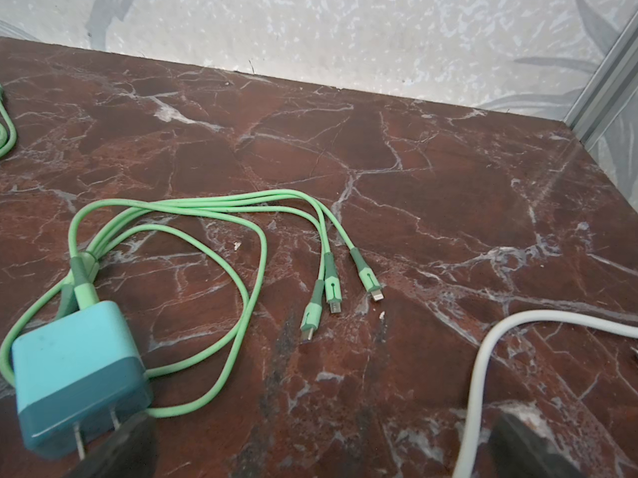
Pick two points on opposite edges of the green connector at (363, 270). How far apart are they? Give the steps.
Real size ≈ 3.7 cm
Edge pixels: (351, 249), (380, 300)
Apparent size = sqrt((380 - 351)^2 + (300 - 249)^2) = 59 px
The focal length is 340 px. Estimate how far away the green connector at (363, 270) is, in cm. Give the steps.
Depth = focal length * real size / apparent size = 340 * 3.7 / 59 = 21.3 cm
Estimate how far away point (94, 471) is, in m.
0.072
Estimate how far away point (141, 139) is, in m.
0.285
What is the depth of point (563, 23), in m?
0.376
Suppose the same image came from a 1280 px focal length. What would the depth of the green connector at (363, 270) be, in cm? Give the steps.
Depth = focal length * real size / apparent size = 1280 * 3.7 / 59 = 80.3 cm
